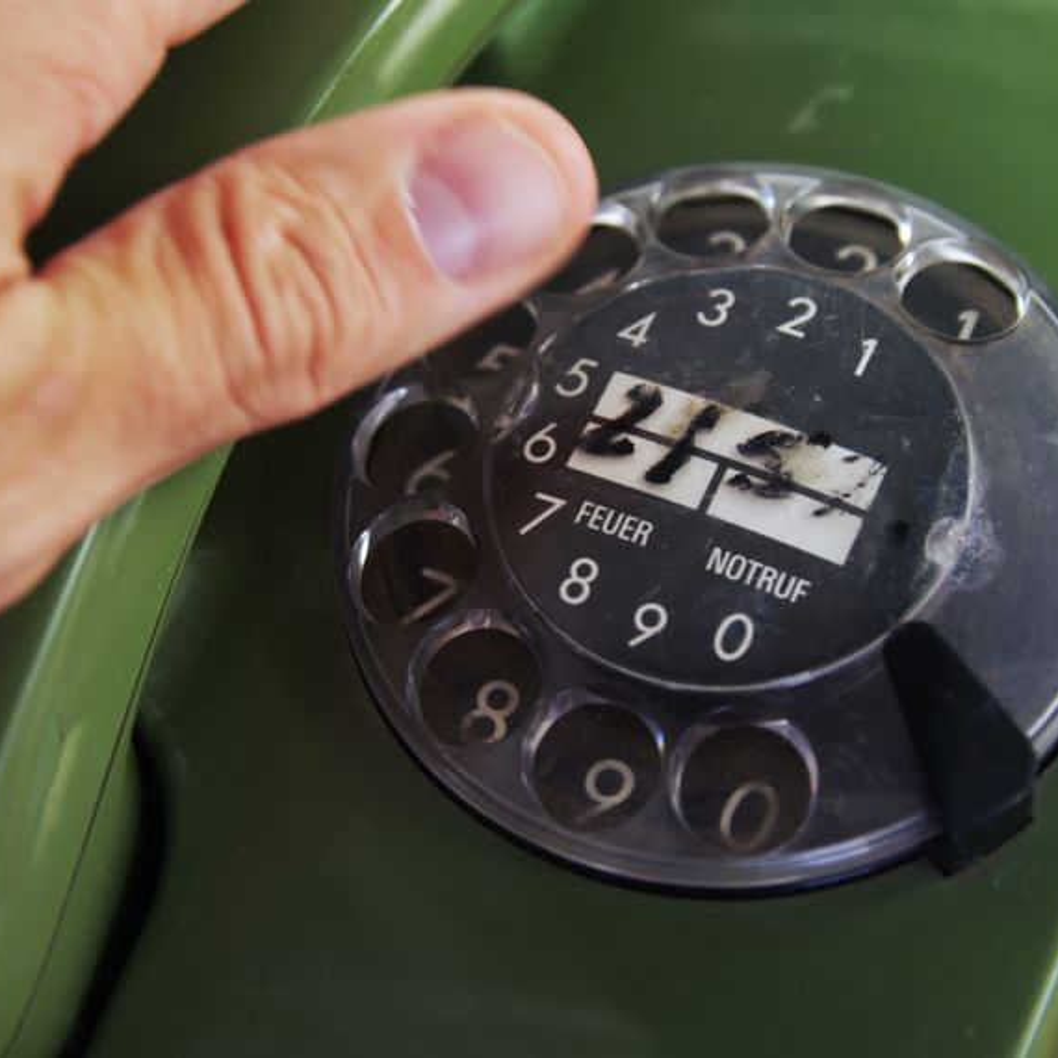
### What's the distance to the transparent dial plate from the camera position?
[1] 14.9 centimeters
[2] 22.3 centimeters
[2]

### What's the distance to the black rotary dial from the camera position?
[1] 22.5 centimeters
[2] 41.1 centimeters
[1]

### What's the distance to the surface at column 613, row 624 from the camera position?
[1] 14.1 centimeters
[2] 22.4 centimeters
[2]

### What's the distance to the surface at column 626, row 433 from the camera position?
[1] 10.6 centimeters
[2] 50.0 centimeters
[3] 23.0 centimeters
[3]

### What's the distance to the surface at column 303, row 303 from the camera position?
[1] 20.0 centimeters
[2] 40.7 centimeters
[3] 82.6 centimeters
[1]

### What's the distance to the surface at column 737, row 366 from the camera position?
[1] 23.3 centimeters
[2] 12.9 centimeters
[1]

### What is the true 3D distance from the black rotary dial @ column 730, row 477 to the transparent dial plate @ column 735, row 528?
0.5 centimeters

